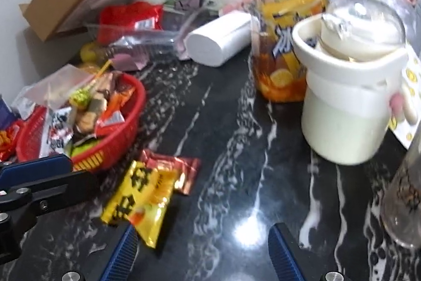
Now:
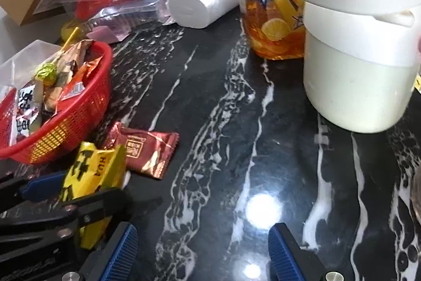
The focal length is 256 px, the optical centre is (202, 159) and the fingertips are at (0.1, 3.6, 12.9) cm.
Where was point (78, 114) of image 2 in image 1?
[118, 141]
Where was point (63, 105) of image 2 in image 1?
[103, 131]
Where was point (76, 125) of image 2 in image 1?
[115, 149]
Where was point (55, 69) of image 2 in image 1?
[89, 95]
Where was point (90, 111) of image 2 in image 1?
[126, 137]
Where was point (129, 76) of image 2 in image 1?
[152, 105]
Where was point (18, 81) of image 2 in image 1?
[52, 102]
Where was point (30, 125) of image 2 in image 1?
[64, 144]
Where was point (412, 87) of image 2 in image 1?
[385, 130]
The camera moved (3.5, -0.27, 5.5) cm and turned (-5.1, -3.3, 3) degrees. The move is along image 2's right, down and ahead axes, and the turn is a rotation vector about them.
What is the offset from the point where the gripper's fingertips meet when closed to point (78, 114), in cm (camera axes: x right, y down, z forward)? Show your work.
Match in image 1: (118, 141)
Lens distortion: too large to triangulate
Depth by eye ≈ 20.0 cm
Right of the camera ≈ -10.7 cm
Down from the camera ≈ -3.9 cm
Offset = (right, down, depth) - fingertips = (-10.7, -3.9, 20.0) - (0.1, 3.6, 12.9) = (-10.8, -7.5, 7.1) cm
Between the fingers? no
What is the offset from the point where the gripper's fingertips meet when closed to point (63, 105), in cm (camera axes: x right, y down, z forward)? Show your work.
Match in image 1: (103, 131)
Lens distortion: too large to triangulate
Depth by eye ≈ 20.5 cm
Right of the camera ≈ -12.7 cm
Down from the camera ≈ -5.0 cm
Offset = (right, down, depth) - fingertips = (-12.7, -5.0, 20.5) - (0.1, 3.6, 12.9) = (-12.8, -8.6, 7.6) cm
Between the fingers? no
